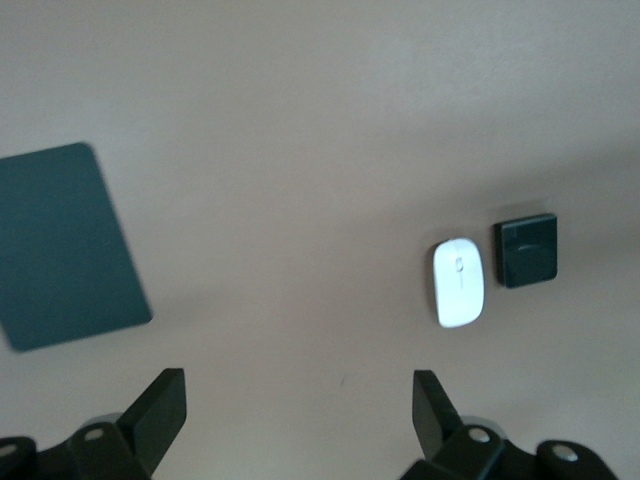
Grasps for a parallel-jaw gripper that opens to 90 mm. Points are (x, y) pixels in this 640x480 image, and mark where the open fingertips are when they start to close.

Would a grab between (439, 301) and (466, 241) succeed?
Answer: No

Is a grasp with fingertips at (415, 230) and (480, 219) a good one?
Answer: No

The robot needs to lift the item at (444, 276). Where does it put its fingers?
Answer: [[421, 291], [484, 272]]

